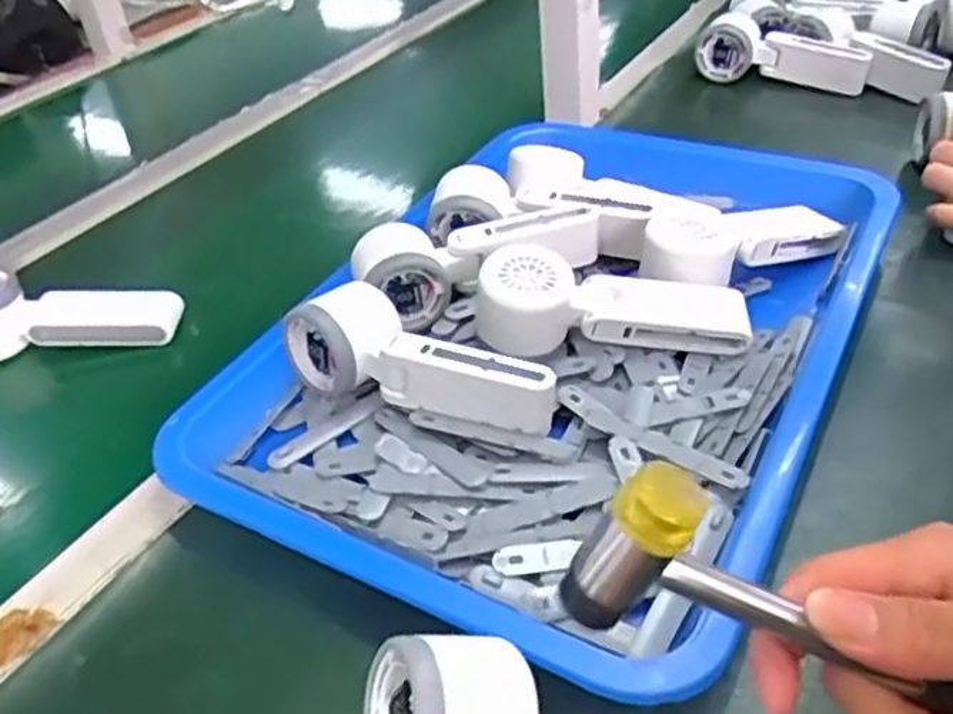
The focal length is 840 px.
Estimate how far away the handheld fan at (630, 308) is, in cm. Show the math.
Opposite edges: (476, 303), (746, 303)
Real size ≈ 16.6 cm
Size in pixels = 746 - 476 = 270 px
Distance from the camera = focal length × real size / size in pixels = 840 × 16.6 / 270 = 51.6 cm
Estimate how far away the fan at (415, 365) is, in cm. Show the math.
Opposite edges: (284, 326), (556, 379)
Real size ≈ 16.1 cm
Size in pixels = √((556 - 284)² + (379 - 326)²) = 277 px
Distance from the camera = focal length × real size / size in pixels = 840 × 16.1 / 277 = 48.8 cm
